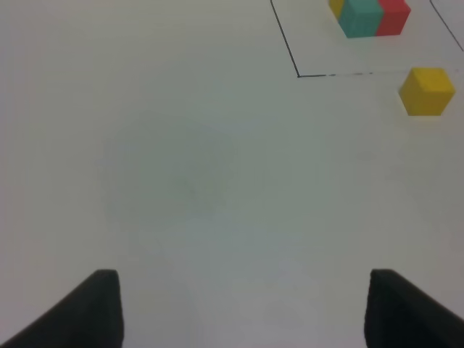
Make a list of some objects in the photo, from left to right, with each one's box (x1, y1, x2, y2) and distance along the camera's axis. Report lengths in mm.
green cube: [339, 0, 384, 38]; 564 mm
yellow cube: [399, 67, 455, 116]; 477 mm

